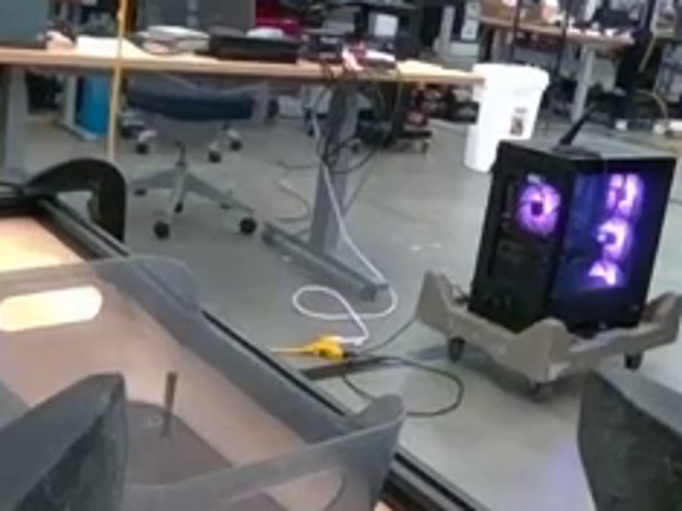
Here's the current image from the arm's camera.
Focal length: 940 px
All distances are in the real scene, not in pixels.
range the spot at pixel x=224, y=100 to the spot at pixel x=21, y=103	0.7 meters
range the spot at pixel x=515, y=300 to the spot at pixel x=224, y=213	1.4 meters
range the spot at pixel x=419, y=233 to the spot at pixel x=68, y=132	1.4 meters
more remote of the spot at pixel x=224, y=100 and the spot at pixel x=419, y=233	the spot at pixel x=419, y=233
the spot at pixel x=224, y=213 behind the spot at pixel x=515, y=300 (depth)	1.1 meters
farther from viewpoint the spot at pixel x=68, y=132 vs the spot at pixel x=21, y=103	the spot at pixel x=68, y=132
